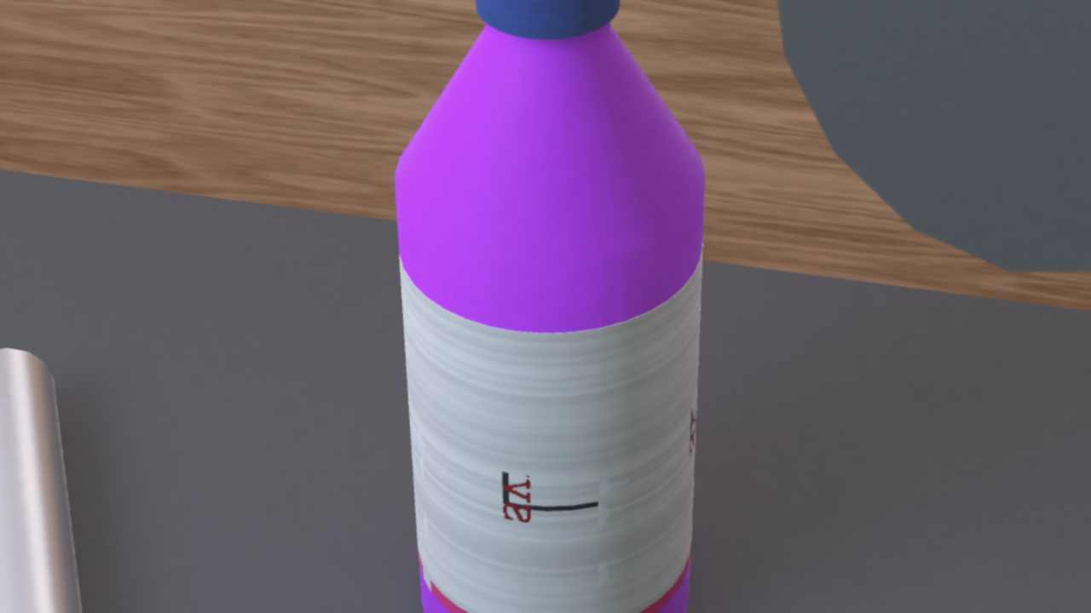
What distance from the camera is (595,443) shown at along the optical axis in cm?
48.2

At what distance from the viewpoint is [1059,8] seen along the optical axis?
22.9 cm

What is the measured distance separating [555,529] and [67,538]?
132 millimetres

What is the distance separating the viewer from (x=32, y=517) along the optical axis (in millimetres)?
541

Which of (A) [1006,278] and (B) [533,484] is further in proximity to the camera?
(A) [1006,278]

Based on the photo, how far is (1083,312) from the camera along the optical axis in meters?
0.65

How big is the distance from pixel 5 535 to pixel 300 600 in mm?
75

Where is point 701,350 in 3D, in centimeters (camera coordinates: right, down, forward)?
(4.5, 1.3, 63.3)

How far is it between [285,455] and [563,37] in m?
0.20

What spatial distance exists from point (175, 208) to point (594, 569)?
24.7cm

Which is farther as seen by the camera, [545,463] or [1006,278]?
[1006,278]

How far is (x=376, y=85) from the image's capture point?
1.03 metres

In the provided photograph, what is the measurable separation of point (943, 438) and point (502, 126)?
0.20m

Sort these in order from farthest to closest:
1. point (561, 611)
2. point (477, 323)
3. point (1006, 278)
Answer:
point (1006, 278) > point (561, 611) > point (477, 323)

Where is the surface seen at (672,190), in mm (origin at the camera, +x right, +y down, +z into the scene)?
(27, -25, 462)

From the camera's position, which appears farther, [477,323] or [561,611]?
[561,611]

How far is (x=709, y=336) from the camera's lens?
2.092 ft

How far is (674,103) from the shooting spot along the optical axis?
100.1 centimetres

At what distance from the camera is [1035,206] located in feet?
0.80

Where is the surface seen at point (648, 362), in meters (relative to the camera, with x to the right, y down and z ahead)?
(0.022, 0.012, 0.476)

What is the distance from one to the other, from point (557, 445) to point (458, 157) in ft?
0.23

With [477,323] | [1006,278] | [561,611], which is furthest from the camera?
[1006,278]

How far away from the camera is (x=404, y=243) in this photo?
0.48m
